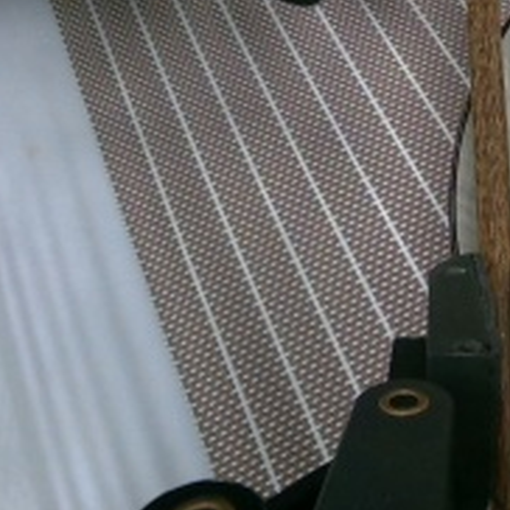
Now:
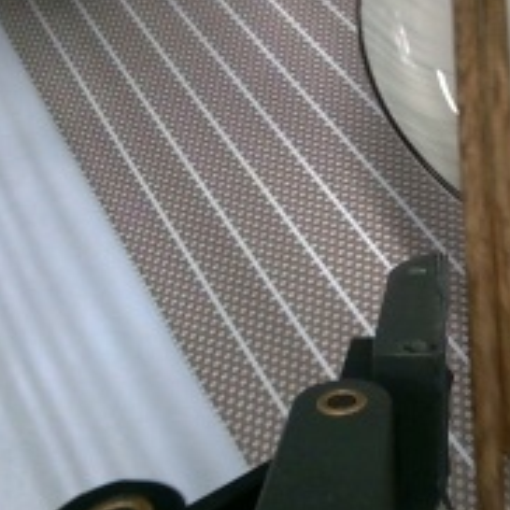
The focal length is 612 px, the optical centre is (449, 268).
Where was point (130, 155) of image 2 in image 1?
[187, 249]
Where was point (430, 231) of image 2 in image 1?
hidden
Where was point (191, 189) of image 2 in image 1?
[248, 304]
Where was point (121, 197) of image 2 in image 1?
[175, 300]
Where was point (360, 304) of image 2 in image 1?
hidden
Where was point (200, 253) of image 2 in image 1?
[250, 387]
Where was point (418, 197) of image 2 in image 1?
hidden
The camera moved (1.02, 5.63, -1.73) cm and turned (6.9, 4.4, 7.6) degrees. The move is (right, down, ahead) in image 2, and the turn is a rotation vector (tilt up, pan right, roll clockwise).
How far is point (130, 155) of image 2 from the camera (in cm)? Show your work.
In image 1: (187, 249)
Lens distortion: small
With the camera's turn undone = (187, 249) rotated by (-6.9, -4.4, -7.6) degrees = (132, 363)
Shift in y = 363 − 155 = 208 px
Pixels from centre = 363 − 268 = 95 px
Depth = (focal length × move down − pixels from centre × move ahead) ÷ shift = (612 × 5.63 − 95 × (-1.73)) ÷ 208 = (3445.56 − (-164.35)) ÷ 208 = 3609.91 ÷ 208 = 17.4 cm
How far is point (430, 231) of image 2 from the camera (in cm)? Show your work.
In image 1: hidden, so can't triangulate
Depth ≈ 15.0 cm
